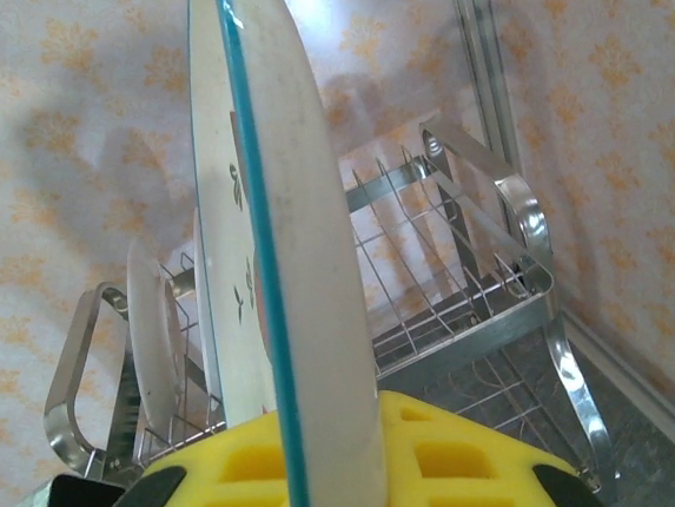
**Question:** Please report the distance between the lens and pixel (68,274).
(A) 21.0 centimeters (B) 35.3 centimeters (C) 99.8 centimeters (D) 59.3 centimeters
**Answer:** D

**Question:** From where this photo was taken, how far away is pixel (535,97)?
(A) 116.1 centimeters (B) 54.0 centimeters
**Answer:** B

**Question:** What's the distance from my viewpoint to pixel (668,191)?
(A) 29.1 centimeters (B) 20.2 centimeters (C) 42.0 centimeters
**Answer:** C

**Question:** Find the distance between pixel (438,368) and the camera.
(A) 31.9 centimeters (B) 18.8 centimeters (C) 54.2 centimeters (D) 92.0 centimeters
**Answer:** A

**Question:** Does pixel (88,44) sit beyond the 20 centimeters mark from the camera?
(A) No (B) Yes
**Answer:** B

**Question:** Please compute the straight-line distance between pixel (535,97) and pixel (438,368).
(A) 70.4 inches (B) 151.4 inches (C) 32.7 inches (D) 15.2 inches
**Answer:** D

